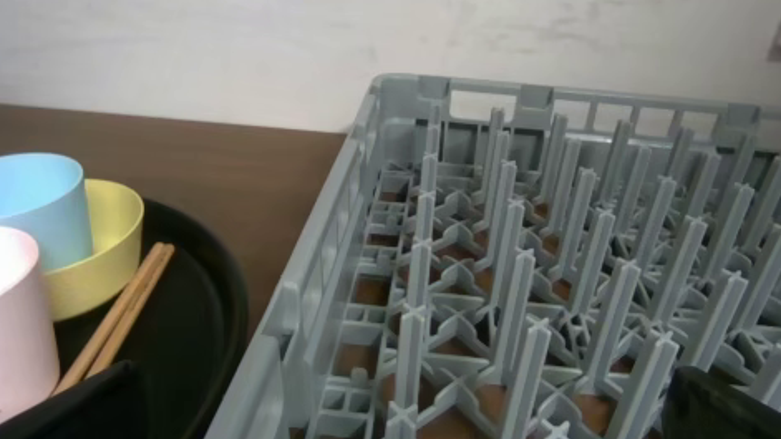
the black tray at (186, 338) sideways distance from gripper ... 13.7 cm to the left
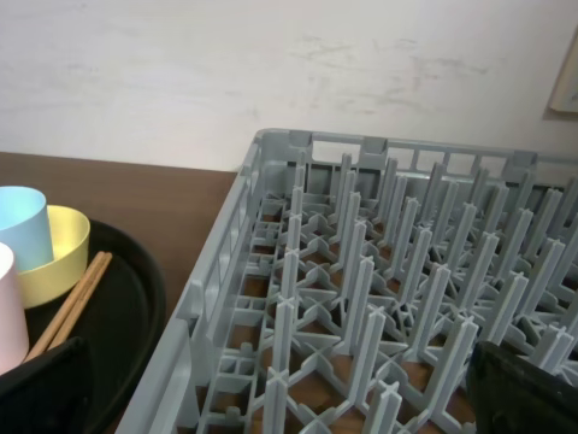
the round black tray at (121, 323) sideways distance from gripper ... 13.6 cm to the left
